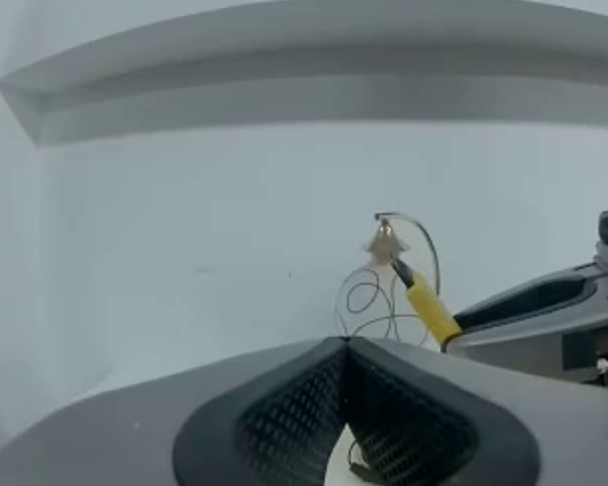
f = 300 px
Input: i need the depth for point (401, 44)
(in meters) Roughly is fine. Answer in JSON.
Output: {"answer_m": 0.47}
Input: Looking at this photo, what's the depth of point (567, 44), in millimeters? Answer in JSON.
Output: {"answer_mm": 362}
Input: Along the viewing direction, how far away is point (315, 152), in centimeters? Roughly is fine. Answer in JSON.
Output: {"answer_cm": 55}
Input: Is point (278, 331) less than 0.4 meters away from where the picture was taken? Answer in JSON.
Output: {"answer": false}
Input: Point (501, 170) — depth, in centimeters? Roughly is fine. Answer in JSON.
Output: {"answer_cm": 47}
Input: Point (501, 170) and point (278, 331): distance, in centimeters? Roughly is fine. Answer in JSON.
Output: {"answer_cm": 54}
